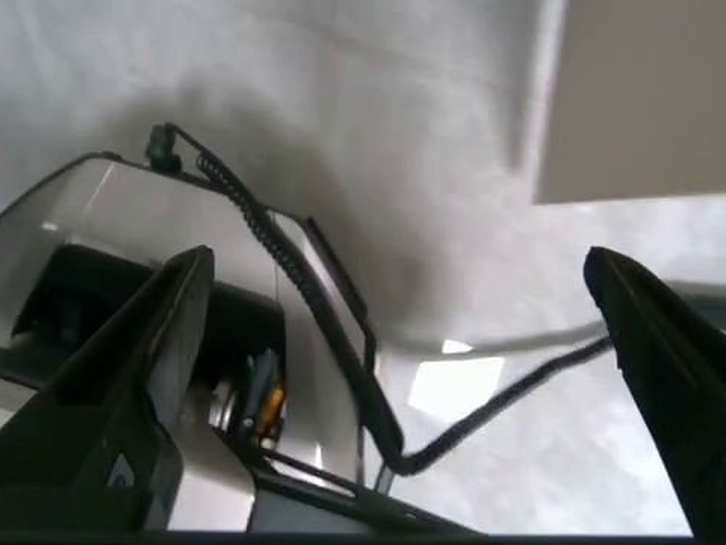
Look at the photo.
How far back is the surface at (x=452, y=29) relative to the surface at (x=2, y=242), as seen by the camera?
0.169 m more distance.
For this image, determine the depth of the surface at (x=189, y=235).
About 0.496 m from the camera.
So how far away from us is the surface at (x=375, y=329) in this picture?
Its depth is about 0.752 m.
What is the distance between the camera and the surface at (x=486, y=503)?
Maybe 0.786 m.
